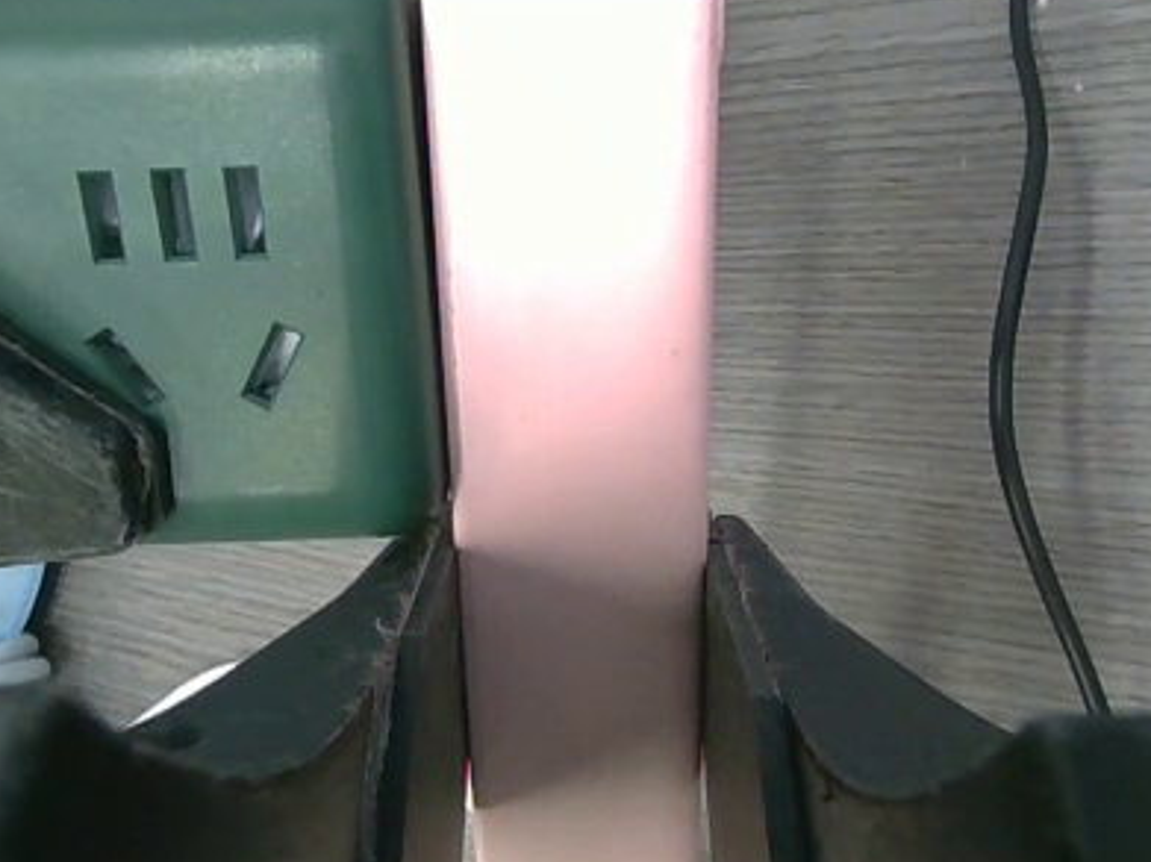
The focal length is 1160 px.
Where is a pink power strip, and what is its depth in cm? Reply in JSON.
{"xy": [569, 51], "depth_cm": 10.4}
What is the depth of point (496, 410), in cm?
11.5
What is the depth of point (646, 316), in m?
0.113
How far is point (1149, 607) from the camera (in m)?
0.198
